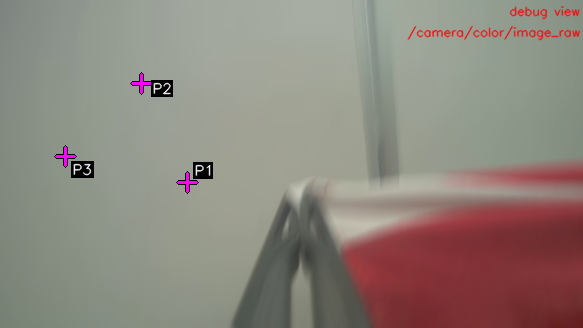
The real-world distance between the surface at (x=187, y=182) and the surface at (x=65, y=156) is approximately 0.166 m.
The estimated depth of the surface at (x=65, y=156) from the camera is 0.372 m.
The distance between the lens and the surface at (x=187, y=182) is 0.426 m.
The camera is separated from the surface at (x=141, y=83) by 0.397 m.
